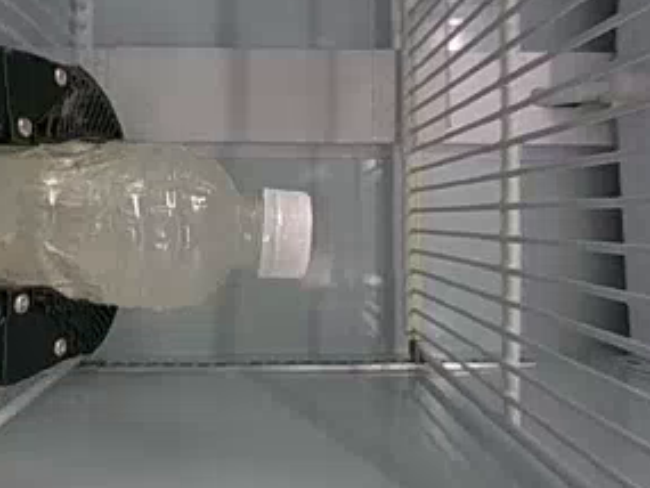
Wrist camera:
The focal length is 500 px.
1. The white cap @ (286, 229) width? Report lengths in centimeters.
1.7 cm
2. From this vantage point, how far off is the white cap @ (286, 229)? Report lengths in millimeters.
164 mm
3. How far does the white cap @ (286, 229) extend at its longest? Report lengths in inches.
1.1 in
